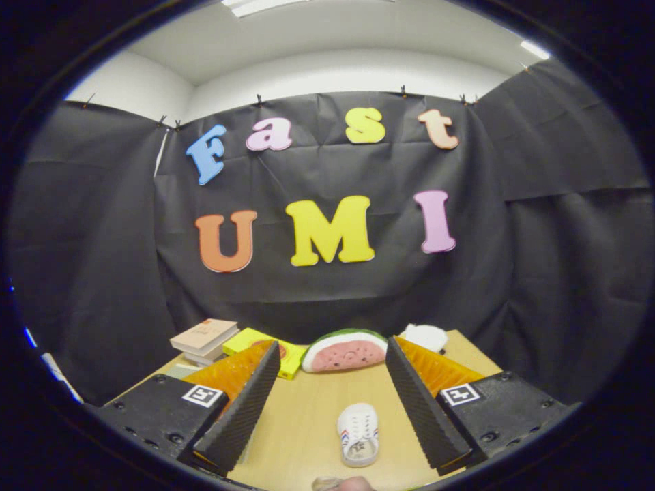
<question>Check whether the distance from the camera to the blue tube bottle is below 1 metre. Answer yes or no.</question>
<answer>not in this picture</answer>
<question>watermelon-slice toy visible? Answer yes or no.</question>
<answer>yes</answer>
